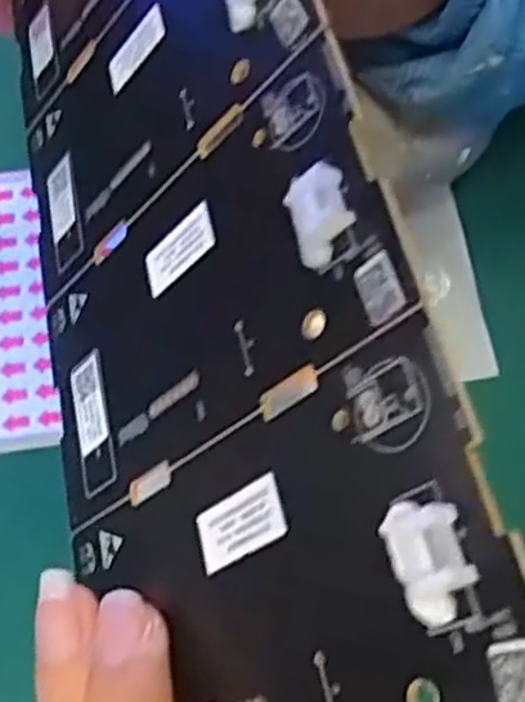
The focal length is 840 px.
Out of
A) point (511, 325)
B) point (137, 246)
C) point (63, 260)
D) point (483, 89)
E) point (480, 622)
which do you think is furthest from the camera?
point (511, 325)

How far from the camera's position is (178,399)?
0.160 m

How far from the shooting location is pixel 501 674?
0.341ft

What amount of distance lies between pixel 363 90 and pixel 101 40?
10.8cm

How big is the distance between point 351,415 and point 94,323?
8.0 centimetres

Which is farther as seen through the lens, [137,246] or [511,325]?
[511,325]

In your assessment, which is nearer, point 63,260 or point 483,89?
point 63,260

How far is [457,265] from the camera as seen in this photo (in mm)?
311

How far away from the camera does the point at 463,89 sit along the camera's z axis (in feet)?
0.835

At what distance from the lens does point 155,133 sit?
0.181m

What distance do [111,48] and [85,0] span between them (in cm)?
2.4

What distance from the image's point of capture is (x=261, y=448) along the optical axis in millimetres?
141

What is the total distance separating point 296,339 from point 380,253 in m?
0.021

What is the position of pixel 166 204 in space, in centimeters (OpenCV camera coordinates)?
(-2.0, -3.0, 17.2)

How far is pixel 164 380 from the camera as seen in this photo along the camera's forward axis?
0.540 feet

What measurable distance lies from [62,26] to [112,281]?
8.5 cm

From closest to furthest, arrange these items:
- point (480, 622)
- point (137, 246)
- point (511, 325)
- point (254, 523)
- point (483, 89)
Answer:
point (480, 622) < point (254, 523) < point (137, 246) < point (483, 89) < point (511, 325)

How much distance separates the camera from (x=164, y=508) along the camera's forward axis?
15.9 cm

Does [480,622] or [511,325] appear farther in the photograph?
[511,325]

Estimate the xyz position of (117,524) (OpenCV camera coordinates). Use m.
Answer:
(-0.029, 0.035, 0.169)

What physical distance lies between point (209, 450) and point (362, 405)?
0.118ft

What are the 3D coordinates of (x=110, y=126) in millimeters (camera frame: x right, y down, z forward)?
(-36, -53, 195)

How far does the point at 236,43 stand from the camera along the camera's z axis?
0.163 metres
